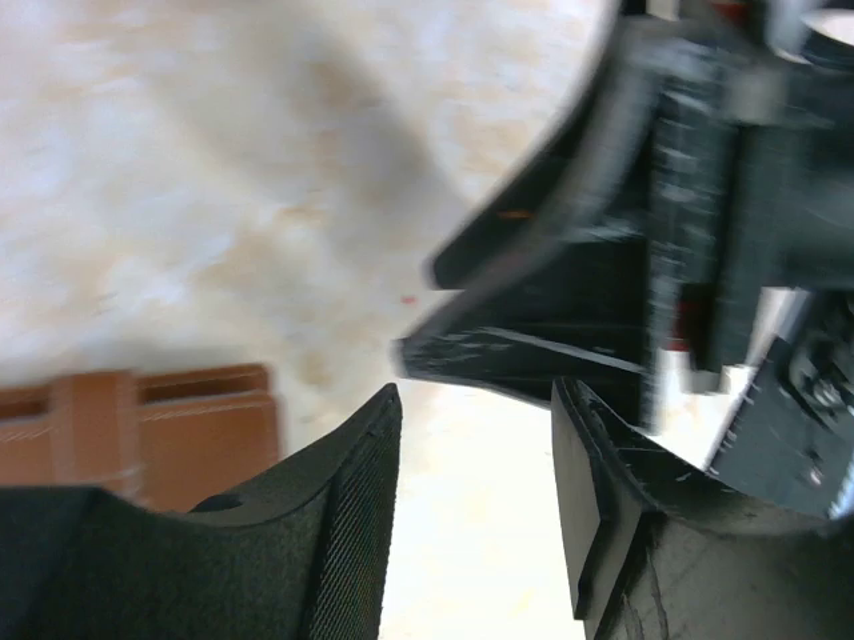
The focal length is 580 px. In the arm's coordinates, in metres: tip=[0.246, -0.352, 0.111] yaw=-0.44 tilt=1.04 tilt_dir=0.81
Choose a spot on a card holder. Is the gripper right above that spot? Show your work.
Card holder: pixel (166, 436)
Where the gripper would land: (372, 386)
Offset right in the image ≈ -0.073 m
Offset up in the image ≈ -0.014 m
Image right, in the arm's axes = (cos(yaw), sin(yaw)) = (cos(-0.44), sin(-0.44)) = (0.905, -0.426)
Image up, in the arm's axes = (-sin(yaw), cos(yaw)) = (0.426, 0.905)
Move = offset right · image right + offset up · image up = -0.073 · (0.905, -0.426) + (-0.014) · (0.426, 0.905) = (-0.072, 0.018) m
New position = tip + move = (0.246, -0.352) + (-0.072, 0.018) = (0.174, -0.334) m
Distance to move = √((-0.072)² + 0.018²) = 0.074 m
Lined up (within 0.02 m)? 0.074 ≥ 0.02, so no
